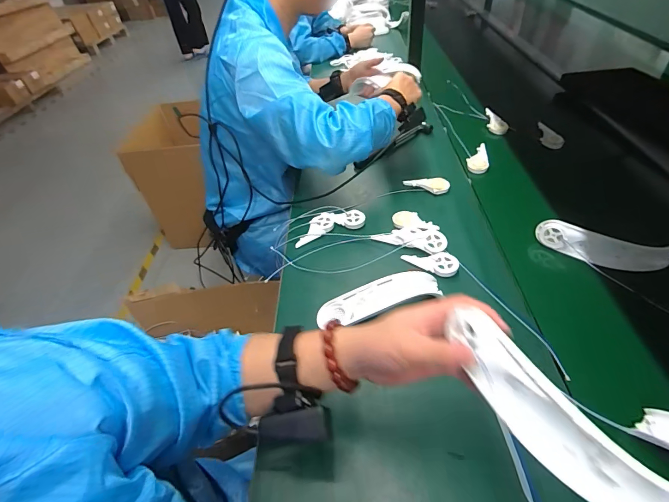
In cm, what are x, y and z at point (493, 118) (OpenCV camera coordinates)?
(41.5, -34.5, 92.1)

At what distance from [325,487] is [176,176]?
1.38 metres

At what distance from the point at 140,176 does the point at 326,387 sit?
1.45m

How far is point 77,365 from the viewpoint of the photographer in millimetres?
235

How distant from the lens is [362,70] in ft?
3.17

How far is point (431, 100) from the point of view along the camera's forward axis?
1.07 metres

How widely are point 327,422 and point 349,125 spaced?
18.97 inches

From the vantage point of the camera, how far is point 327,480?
1.319 feet

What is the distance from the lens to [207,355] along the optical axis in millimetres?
365

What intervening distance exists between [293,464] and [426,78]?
1380 mm

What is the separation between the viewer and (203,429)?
35.0 centimetres

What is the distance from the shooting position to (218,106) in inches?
30.34

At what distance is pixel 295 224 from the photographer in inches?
28.18

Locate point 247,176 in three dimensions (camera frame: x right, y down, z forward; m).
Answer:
(-0.217, -0.186, 0.887)

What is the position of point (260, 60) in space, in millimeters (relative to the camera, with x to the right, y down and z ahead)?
(-139, -359, 665)

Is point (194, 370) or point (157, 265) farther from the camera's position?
point (157, 265)

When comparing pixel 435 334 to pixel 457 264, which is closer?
pixel 435 334

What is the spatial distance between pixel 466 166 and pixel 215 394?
700 mm

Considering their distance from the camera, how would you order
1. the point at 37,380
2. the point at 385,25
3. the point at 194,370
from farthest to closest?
the point at 385,25
the point at 194,370
the point at 37,380

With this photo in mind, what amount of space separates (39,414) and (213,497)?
0.28 meters

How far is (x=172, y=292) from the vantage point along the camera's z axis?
1.04 metres

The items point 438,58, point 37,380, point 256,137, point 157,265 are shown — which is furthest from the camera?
point 157,265
